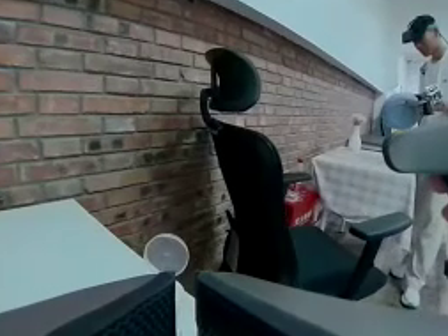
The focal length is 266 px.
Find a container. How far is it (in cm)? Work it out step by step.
Pixel: (167, 255)
Edge pixels: (148, 240), (187, 266)
Span in the image = √((187 - 148)² + (266 - 240)²) = 47 px
Real span ≈ 6.0 cm
Depth = focal length × real span / span in the image = 266 × 6.0 / 47 = 34.0 cm
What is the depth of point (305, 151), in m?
1.86
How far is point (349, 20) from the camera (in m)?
1.91
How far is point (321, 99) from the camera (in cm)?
197.1
